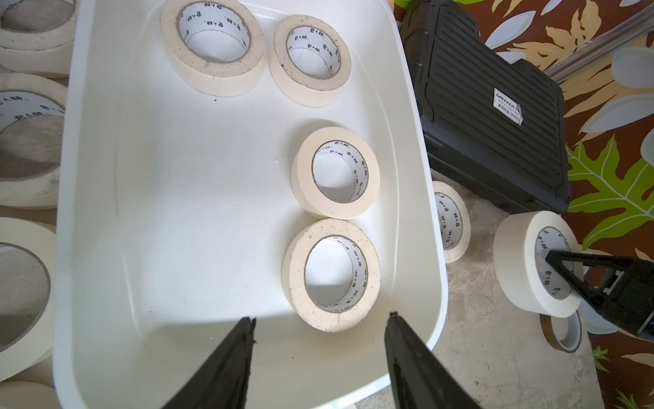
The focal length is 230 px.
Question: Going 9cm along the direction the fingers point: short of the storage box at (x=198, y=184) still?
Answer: Yes

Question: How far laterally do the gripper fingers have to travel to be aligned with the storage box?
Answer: Left: 14.6cm

